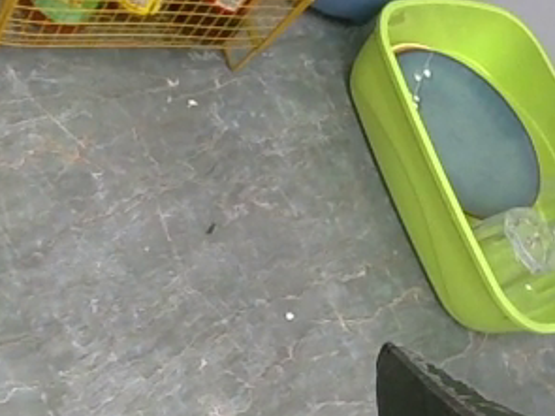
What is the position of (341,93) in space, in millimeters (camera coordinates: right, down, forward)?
(63, -116, 780)

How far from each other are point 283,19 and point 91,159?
201 millimetres

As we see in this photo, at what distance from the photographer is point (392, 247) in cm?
72.6

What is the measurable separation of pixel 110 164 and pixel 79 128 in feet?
0.12

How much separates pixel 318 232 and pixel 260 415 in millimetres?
187

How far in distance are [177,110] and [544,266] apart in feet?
1.17

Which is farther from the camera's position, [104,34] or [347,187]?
[347,187]

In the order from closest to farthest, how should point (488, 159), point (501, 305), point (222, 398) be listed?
point (222, 398) → point (501, 305) → point (488, 159)

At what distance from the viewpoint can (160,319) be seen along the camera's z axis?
1.774ft

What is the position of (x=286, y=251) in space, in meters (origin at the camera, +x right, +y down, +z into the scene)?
(0.007, 0.038, 0.643)

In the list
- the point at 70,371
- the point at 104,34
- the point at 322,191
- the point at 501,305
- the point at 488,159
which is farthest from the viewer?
the point at 488,159

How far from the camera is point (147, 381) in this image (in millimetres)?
512

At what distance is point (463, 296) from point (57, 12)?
42.6 centimetres

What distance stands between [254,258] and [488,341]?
0.28 metres

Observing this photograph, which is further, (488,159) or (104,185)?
(488,159)

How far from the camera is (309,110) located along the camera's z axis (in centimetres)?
74.0

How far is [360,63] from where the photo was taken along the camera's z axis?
2.483ft

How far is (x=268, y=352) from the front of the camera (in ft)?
1.92

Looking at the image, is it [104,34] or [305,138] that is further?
[305,138]

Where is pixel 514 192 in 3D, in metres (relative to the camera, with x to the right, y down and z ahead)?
(0.244, -0.014, 0.807)

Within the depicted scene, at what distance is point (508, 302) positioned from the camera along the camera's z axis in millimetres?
656

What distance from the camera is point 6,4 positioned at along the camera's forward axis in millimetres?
468

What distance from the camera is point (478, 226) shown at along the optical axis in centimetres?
71.9
